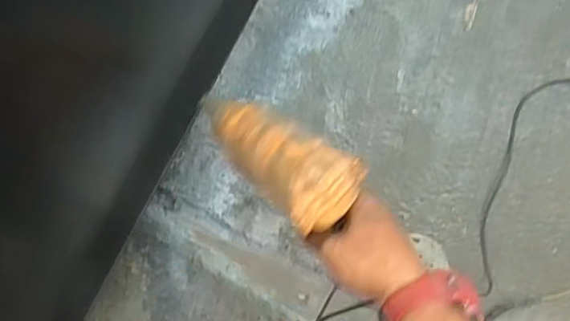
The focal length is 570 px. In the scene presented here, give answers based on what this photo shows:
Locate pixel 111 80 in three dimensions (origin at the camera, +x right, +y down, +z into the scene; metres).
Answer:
(-0.196, -0.090, 0.640)

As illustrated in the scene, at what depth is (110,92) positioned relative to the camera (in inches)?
25.30

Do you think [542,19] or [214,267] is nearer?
[542,19]

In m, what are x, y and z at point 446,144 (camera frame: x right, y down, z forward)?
(0.312, -0.032, 1.094)

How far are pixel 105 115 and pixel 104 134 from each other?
0.074ft

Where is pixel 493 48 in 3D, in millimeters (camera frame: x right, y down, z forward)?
(397, -214, 1081)

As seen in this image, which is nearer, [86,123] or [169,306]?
[86,123]

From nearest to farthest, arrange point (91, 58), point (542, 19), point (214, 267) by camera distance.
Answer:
point (91, 58), point (542, 19), point (214, 267)

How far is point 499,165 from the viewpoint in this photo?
1083mm

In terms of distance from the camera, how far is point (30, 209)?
0.63 meters

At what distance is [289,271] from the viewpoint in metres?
1.14

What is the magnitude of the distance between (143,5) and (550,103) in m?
0.80

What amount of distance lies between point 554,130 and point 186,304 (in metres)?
0.81

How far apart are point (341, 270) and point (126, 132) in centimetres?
32.7

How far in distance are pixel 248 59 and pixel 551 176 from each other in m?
0.63

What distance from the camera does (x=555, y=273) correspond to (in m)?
1.09

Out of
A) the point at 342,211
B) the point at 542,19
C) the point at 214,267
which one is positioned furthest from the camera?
the point at 214,267

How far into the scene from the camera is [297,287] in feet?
3.76

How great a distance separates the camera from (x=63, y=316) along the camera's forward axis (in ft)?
2.32

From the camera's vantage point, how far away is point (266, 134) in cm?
49.8

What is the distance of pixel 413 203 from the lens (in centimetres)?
112.4

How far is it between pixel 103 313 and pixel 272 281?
36.5 centimetres
